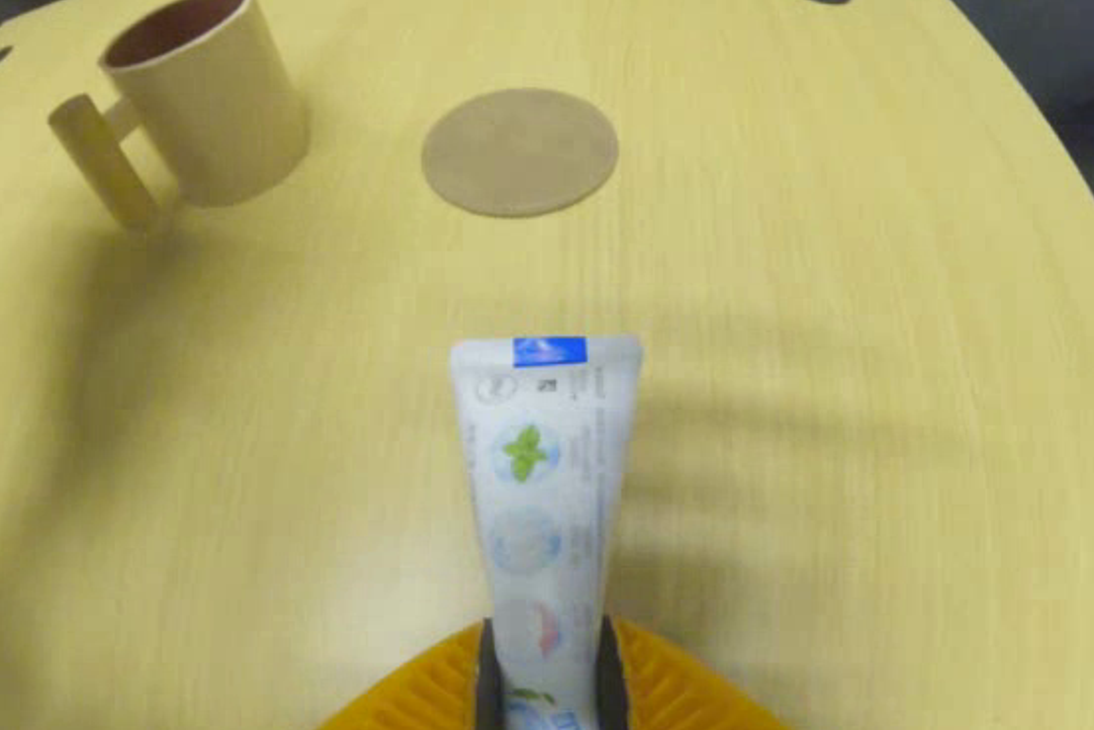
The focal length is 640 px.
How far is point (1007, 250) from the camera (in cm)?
25.7
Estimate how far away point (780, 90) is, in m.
0.318
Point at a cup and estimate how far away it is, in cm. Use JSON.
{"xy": [192, 66], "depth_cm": 21.1}
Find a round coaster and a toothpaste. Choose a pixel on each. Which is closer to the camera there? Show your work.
Round coaster: at (519, 155), depth ≈ 29.3 cm
Toothpaste: at (545, 386), depth ≈ 12.0 cm
Depths: 12.0 < 29.3
Closer to the camera: toothpaste
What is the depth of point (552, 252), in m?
0.264
